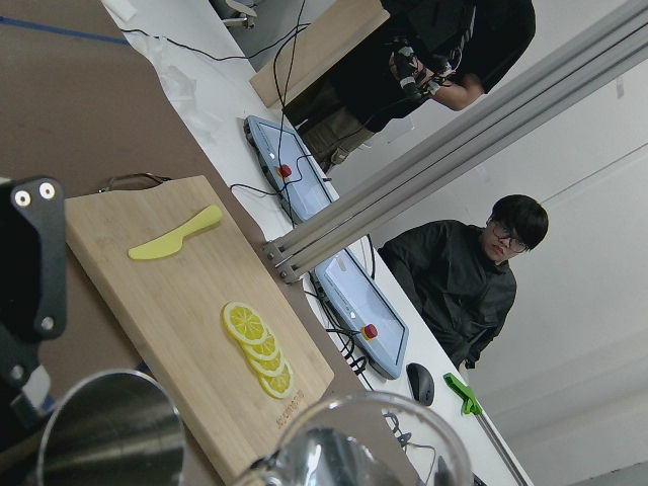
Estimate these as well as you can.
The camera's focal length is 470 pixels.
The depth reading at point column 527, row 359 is 2.6m.
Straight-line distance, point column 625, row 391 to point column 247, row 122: 2.2m.
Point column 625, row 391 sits 2.2m from the camera.
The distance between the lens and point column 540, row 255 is 2.4m.
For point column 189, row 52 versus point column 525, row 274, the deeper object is point column 525, row 274.
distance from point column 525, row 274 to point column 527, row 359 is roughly 0.5m
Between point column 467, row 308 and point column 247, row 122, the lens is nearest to point column 247, row 122.
